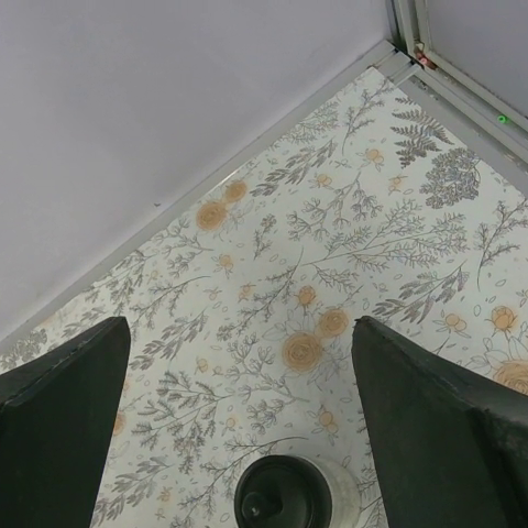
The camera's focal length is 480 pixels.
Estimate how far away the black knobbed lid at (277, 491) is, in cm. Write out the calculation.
Real size ≈ 6.2 cm
Edges: (235, 491), (329, 491)
Apparent size = 329 - 235 = 94 px
Depth = focal length * real size / apparent size = 480 * 6.2 / 94 = 31.7 cm
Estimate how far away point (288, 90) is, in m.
0.565
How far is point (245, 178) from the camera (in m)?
0.564
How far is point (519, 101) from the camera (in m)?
0.475
